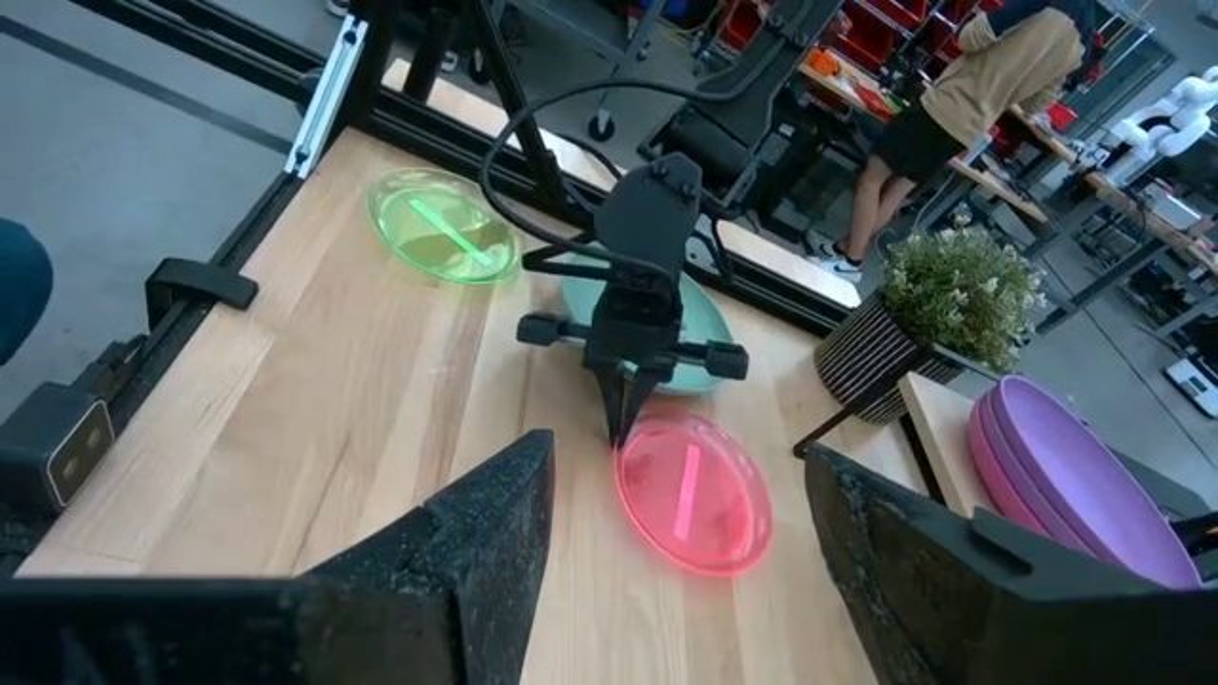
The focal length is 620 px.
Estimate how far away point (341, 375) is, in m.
0.433
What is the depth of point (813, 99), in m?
2.867
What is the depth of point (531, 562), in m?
0.090
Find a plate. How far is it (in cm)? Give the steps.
Position in the image: (695, 497)
Edge pixels: (626, 442), (766, 547)
Span in pixels = √((766 − 626)² + (547 − 442)²) = 175 px
Real span ≈ 14.8 cm
Depth = focal length × real span / span in pixels = 620 × 14.8 / 175 = 52.4 cm
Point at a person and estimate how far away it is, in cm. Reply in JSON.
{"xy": [962, 86], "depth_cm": 256.3}
